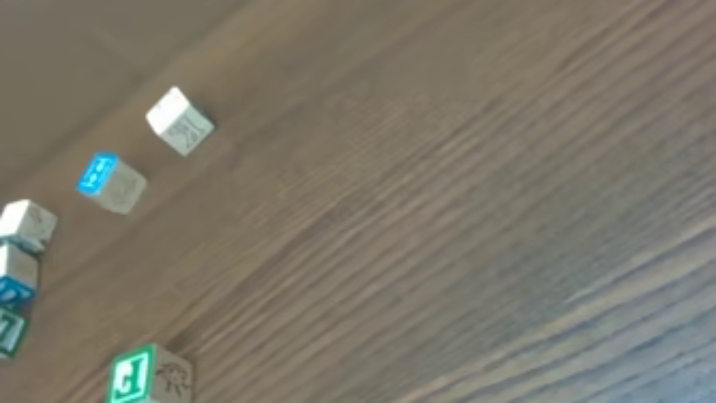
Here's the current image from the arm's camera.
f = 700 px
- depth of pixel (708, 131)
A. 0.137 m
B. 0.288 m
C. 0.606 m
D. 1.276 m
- B
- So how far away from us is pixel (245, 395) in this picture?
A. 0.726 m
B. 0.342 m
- B
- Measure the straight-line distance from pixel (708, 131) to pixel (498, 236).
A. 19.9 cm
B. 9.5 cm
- B
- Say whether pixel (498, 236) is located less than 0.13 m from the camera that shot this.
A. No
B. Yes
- A
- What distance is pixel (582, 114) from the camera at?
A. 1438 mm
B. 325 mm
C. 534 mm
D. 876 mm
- B
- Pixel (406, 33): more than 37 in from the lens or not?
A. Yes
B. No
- B
